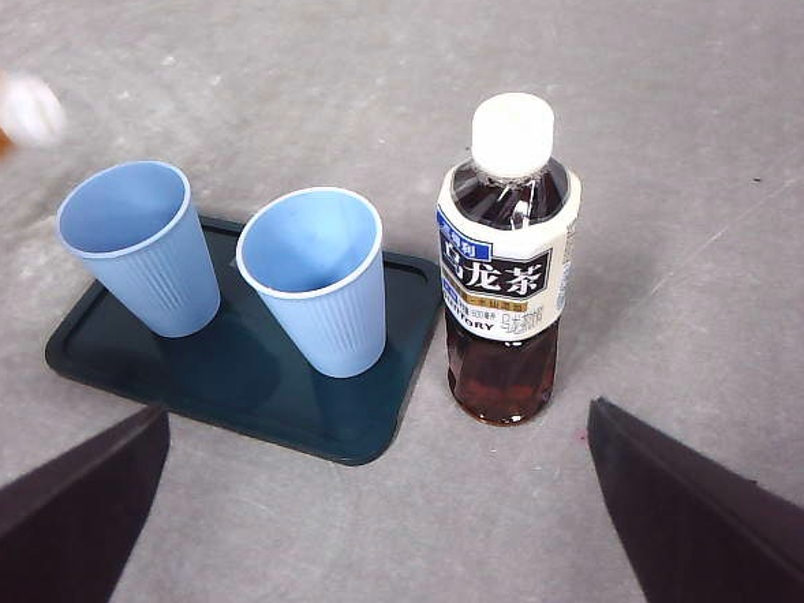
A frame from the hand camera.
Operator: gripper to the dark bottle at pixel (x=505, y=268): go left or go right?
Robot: Right.
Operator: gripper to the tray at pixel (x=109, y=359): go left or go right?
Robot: Left.
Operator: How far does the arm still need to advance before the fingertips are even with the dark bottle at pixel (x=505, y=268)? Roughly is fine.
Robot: 135 mm.
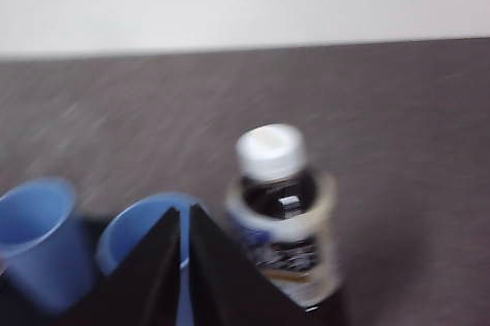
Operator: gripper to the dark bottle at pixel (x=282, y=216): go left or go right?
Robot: Right.
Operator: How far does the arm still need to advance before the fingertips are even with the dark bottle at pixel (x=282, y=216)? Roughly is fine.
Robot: 106 mm.
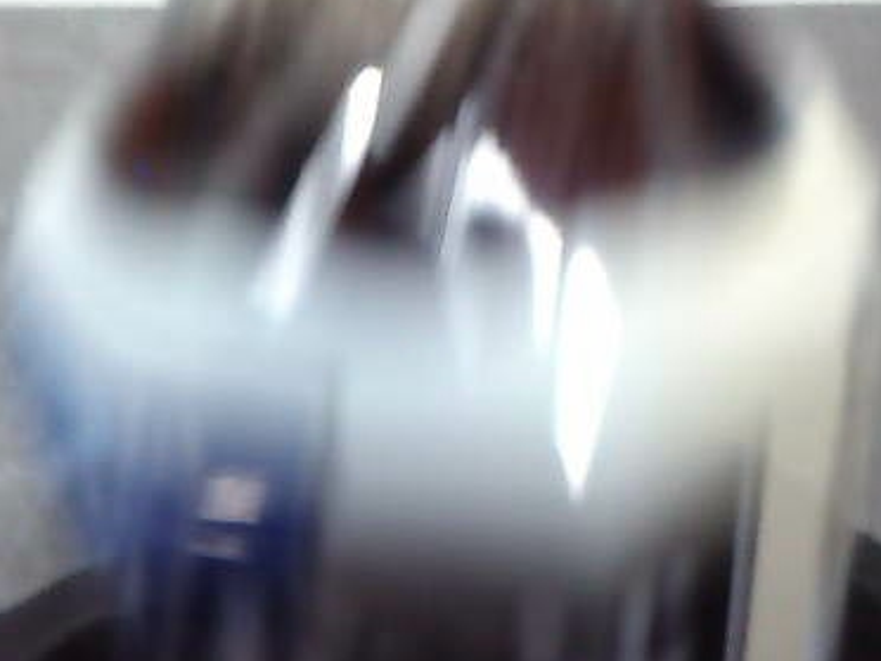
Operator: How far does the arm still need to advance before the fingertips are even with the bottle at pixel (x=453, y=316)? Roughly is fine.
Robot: 39 mm.
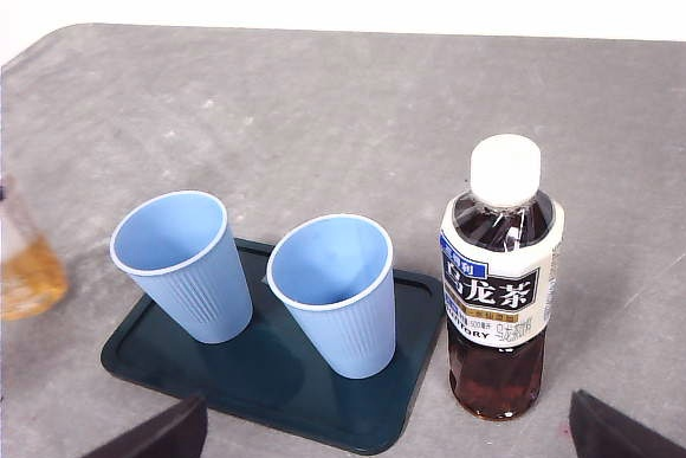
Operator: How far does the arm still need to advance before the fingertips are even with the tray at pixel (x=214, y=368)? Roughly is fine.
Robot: 269 mm.
